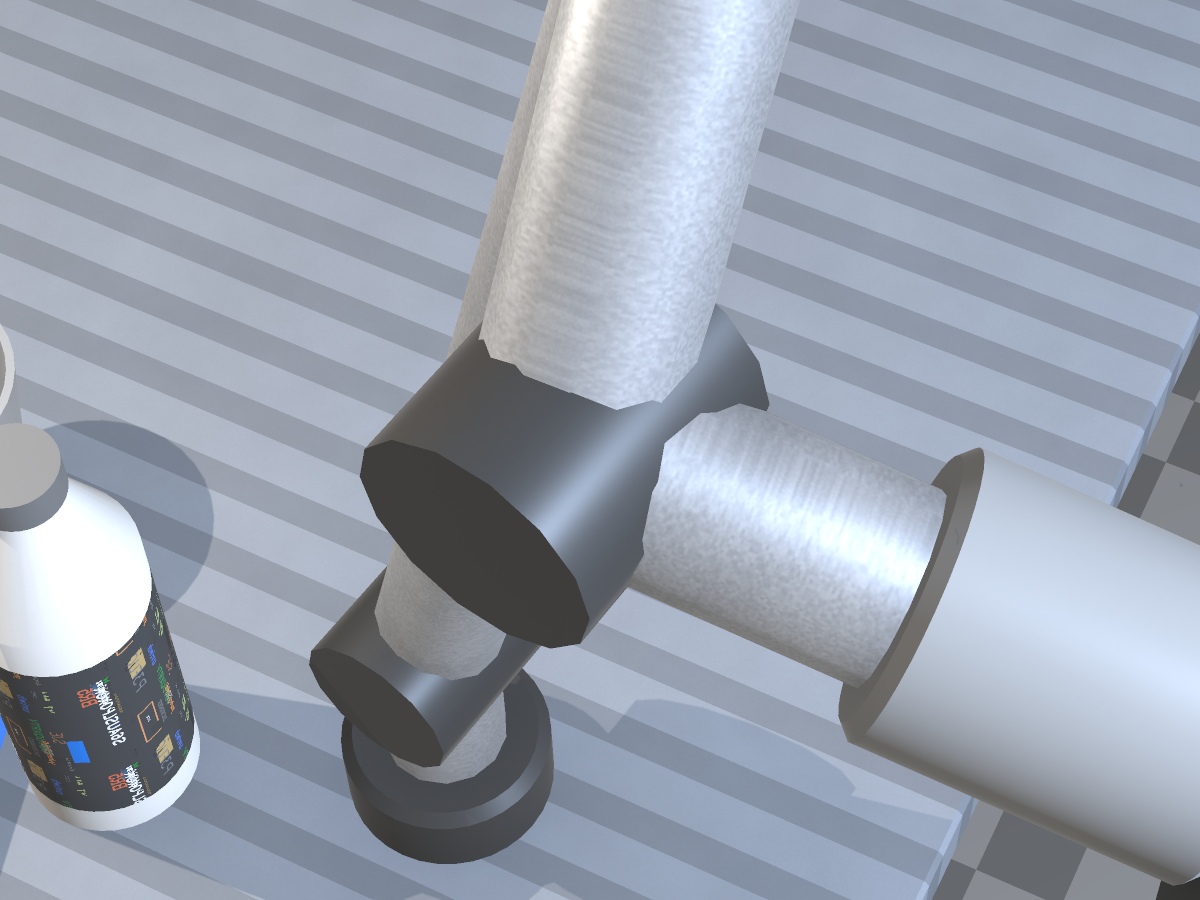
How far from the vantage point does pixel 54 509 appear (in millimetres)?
822

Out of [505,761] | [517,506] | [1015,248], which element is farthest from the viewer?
[1015,248]

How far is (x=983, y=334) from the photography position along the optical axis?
1.06m

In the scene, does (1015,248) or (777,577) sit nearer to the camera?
(777,577)

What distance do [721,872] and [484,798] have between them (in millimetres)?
87

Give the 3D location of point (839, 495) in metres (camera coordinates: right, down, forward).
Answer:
(0.044, 0.008, 0.515)

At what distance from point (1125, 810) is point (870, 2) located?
69.3 centimetres

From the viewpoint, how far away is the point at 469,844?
92.9 centimetres

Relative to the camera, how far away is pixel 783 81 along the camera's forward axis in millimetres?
1133

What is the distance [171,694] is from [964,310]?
0.35 m

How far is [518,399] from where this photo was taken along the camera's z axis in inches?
19.85

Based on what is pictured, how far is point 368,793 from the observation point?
0.92 meters

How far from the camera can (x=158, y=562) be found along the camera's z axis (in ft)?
3.32

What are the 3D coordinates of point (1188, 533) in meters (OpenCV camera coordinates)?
(0.382, 0.054, 1.803)

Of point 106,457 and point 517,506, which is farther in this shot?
point 106,457

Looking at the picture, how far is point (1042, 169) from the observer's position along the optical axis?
110.5 centimetres

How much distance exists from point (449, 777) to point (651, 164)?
1.518 feet

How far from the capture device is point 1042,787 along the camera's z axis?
0.51 metres

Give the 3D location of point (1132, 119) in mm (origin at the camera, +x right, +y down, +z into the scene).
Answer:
(214, -133, 1118)

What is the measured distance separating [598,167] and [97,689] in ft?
1.43

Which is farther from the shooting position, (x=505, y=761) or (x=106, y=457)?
(x=106, y=457)

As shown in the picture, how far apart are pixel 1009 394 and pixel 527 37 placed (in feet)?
0.85

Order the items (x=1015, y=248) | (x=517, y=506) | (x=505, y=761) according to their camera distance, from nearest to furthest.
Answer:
(x=517, y=506)
(x=505, y=761)
(x=1015, y=248)
